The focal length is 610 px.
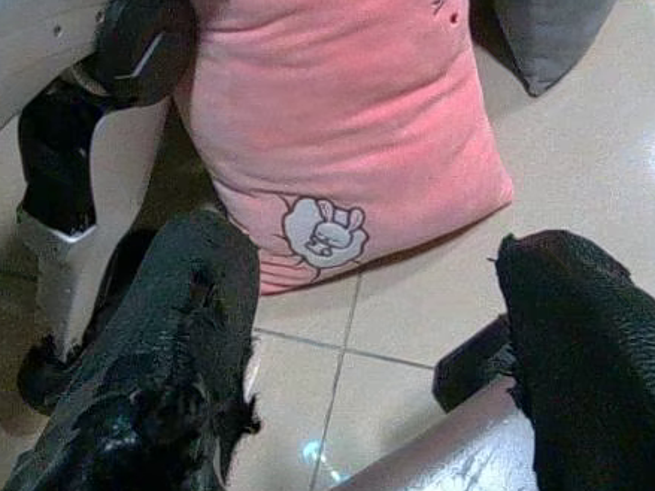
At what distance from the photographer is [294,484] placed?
543 millimetres

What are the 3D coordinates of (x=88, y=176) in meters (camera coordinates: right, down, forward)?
(-0.173, -0.050, 0.439)

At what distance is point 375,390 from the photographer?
0.563 metres

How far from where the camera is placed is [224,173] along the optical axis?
503 millimetres

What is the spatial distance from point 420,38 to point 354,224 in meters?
0.170

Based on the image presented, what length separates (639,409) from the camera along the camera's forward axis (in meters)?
0.063

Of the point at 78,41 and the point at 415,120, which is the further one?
the point at 415,120

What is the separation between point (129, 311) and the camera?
7.0 centimetres

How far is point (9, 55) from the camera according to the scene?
30.8cm

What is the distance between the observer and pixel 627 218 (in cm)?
58.1

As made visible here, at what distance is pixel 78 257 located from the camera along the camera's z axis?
19.37 inches

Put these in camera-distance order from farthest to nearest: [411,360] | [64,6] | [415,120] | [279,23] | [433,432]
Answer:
[411,360] → [415,120] → [279,23] → [64,6] → [433,432]

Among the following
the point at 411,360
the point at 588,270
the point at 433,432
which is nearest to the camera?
the point at 588,270

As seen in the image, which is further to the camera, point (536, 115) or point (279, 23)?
point (536, 115)

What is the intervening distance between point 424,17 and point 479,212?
0.221 metres

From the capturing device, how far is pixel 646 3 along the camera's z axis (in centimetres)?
66.3

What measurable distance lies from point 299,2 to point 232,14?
1.74 inches

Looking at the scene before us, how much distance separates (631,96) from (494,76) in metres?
0.143

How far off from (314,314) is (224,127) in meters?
0.219

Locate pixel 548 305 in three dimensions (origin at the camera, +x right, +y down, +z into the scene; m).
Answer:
(0.030, 0.008, 0.083)

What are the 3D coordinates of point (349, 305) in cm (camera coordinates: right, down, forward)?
(2.1, 5.7, 59.4)
